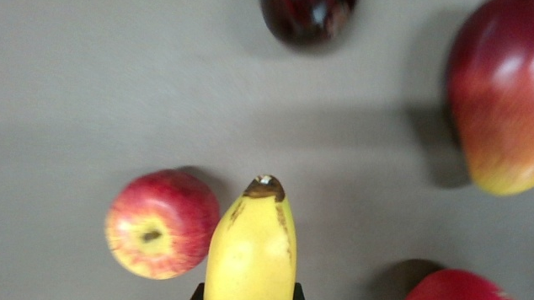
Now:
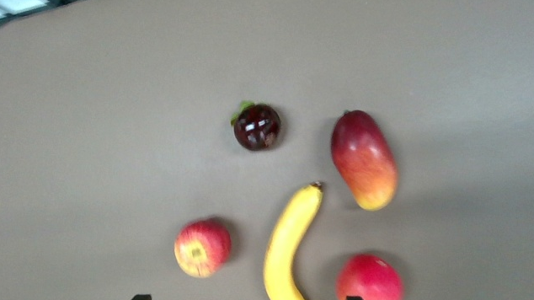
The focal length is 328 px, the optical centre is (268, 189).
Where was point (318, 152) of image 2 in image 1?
[407, 74]
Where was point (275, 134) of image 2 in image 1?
[349, 11]
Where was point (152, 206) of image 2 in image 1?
[77, 132]
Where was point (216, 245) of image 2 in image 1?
[192, 224]
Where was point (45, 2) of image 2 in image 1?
out of view
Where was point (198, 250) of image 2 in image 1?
[155, 231]
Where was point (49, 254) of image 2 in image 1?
out of view
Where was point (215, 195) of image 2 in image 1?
[198, 127]
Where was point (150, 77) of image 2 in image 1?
out of view
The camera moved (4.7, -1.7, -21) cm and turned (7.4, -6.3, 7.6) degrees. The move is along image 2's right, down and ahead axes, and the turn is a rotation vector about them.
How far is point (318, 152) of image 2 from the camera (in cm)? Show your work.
Match in image 1: (407, 74)
Lens distortion: small
With the camera's turn undone = (407, 74) rotated by (-7.4, 6.3, -7.6) degrees = (431, 95)
Shift in x = 431 - 318 = 113 px
Pixels from centre = 431 - 268 = 163 px
Depth = (focal length * move right - pixels from centre * move ahead) / shift = (328 * 4.7 - 163 * (-21)) / 113 = (1541.6 - (-3423)) / 113 = 4964.6 / 113 = 43.9 cm
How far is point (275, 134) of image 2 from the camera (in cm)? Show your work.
Match in image 1: (349, 11)
Lens distortion: small
With the camera's turn undone = (349, 11) rotated by (-7.4, 6.3, -7.6) degrees = (361, 47)
Shift in y = 47 - 134 = -87 px
Pixels from centre = 47 - 189 = -142 px
Depth = (focal length * move down - pixels from centre * move ahead) / shift = (328 * (-1.7) - (-142) * (-21)) / (-87) = (-557.6 - 2982) / (-87) = -3539.6 / (-87) = 40.7 cm
